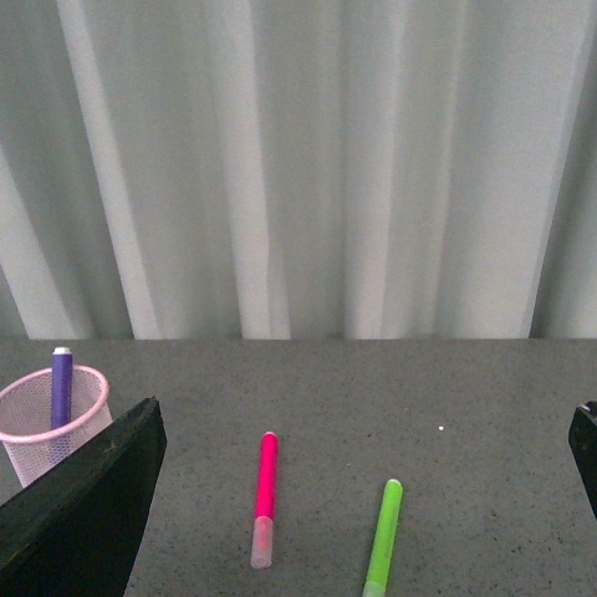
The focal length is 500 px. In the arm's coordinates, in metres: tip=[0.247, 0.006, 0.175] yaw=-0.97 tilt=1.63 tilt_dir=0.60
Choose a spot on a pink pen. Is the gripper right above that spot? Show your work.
Pink pen: pixel (266, 473)
Spot straight below the gripper: below the picture
Gap right in the picture ≈ -0.062 m
Gap up in the picture ≈ 0.242 m
Picture right, in the arm's axes = (cos(yaw), sin(yaw)) = (cos(-0.97), sin(-0.97)) = (0.565, -0.825)
Picture up, in the arm's axes = (-sin(yaw), cos(yaw)) = (0.825, 0.565)
Move = gap right · picture right + gap up · picture up = -0.062 · (0.565, -0.825) + 0.242 · (0.825, 0.565) = (0.165, 0.188) m
Target = tip + move = (0.247, 0.006) + (0.165, 0.188) = (0.412, 0.194) m
Length of the move = √(0.165² + 0.188²) = 0.250 m
Lined up (within 0.02 m)? 0.250 ≥ 0.02, so no
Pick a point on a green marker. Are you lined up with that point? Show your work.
Green marker: pixel (391, 498)
Spot straight below the gripper: below the picture
Gap right in the picture ≈ 0.045 m
Gap up in the picture ≈ 0.216 m
Picture right, in the arm's axes = (cos(yaw), sin(yaw)) = (cos(-0.97), sin(-0.97)) = (0.565, -0.825)
Picture up, in the arm's axes = (-sin(yaw), cos(yaw)) = (0.825, 0.565)
Move = gap right · picture right + gap up · picture up = 0.045 · (0.565, -0.825) + 0.216 · (0.825, 0.565) = (0.204, 0.085) m
Target = tip + move = (0.247, 0.006) + (0.204, 0.085) = (0.451, 0.091) m
Length of the move = √(0.204² + 0.085²) = 0.221 m
Lined up (within 0.02 m)? 0.221 ≥ 0.02, so no
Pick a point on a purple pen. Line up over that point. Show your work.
Purple pen: pixel (62, 357)
Spot straight below the gripper: below the picture
Gap right in the picture ≈ -0.233 m
Gap up in the picture ≈ 0.277 m
Picture right, in the arm's axes = (cos(yaw), sin(yaw)) = (cos(-0.97), sin(-0.97)) = (0.565, -0.825)
Picture up, in the arm's axes = (-sin(yaw), cos(yaw)) = (0.825, 0.565)
Move = gap right · picture right + gap up · picture up = -0.233 · (0.565, -0.825) + 0.277 · (0.825, 0.565) = (0.097, 0.349) m
Target = tip + move = (0.247, 0.006) + (0.097, 0.349) = (0.344, 0.355) m
Length of the move = √(0.097² + 0.349²) = 0.362 m
Already lined up (within 0.02 m)? 0.362 ≥ 0.02, so no
